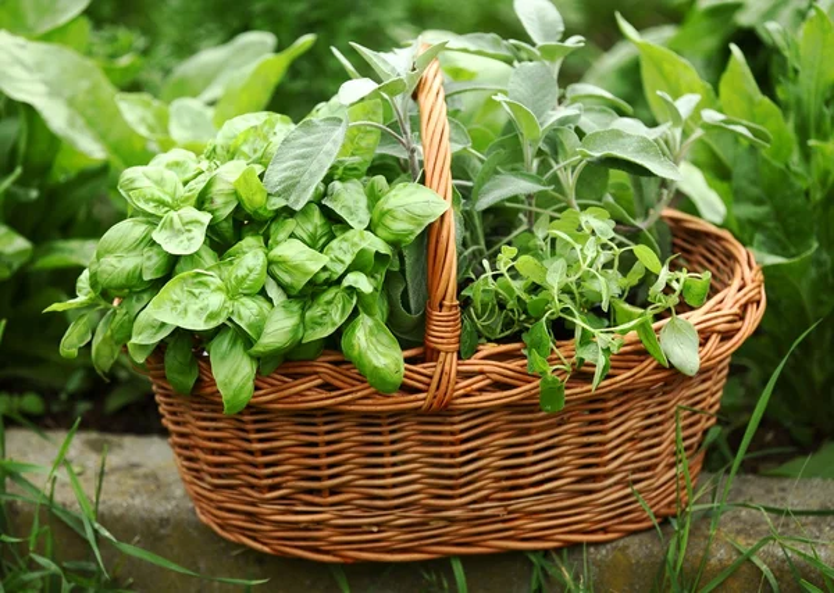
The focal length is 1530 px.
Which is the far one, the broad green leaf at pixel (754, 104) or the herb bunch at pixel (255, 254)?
the broad green leaf
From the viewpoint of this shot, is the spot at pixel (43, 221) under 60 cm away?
no
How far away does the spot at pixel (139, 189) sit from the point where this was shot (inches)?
about 34.8 in
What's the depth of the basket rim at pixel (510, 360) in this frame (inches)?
about 34.9 in
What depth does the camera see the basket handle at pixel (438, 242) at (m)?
about 0.852 m
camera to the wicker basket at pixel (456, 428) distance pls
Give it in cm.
about 88.3 cm
